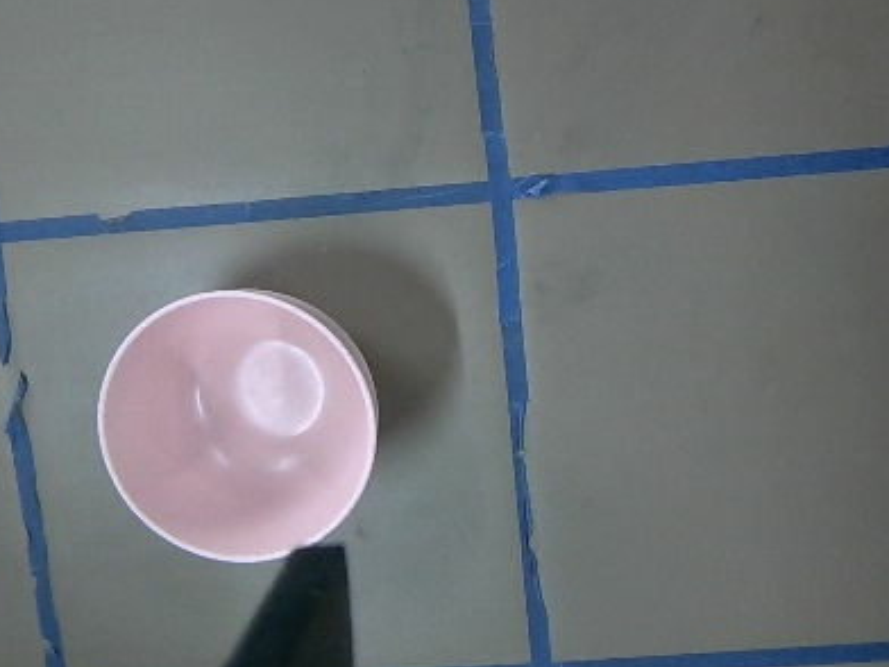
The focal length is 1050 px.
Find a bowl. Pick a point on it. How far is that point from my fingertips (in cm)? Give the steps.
Where the fingertips would meet: pixel (663, 564), depth ≈ 16.0 cm
Bowl: pixel (234, 407), depth ≈ 50.1 cm
Ahead = object depth - fingertip depth = 50.1 - 16.0 = 34.1 cm
Right of the fingertips ≈ -17.8 cm
Down from the fingertips ≈ 4.8 cm
Total distance = √(ahead² + right² + down²) = √(34.1² + (-17.8)² + 4.8²) = 38.8 cm
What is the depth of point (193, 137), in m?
0.485
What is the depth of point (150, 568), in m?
0.514
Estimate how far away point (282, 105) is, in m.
0.481
